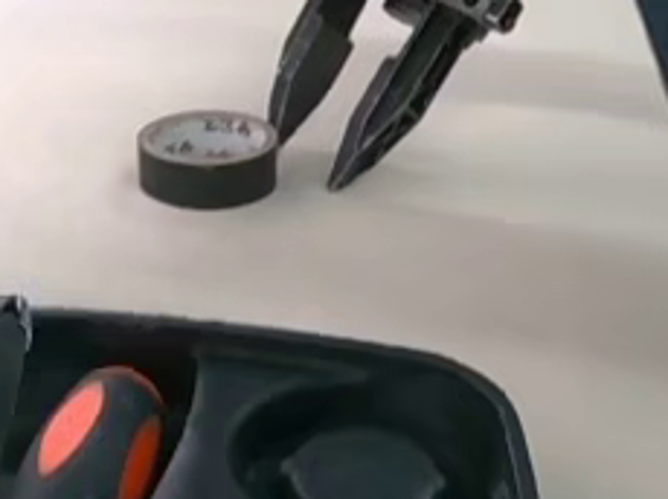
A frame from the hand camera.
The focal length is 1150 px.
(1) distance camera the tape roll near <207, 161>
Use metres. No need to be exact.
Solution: 0.40 m, roughly.
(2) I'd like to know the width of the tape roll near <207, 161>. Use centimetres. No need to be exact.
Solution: About 5 cm across.
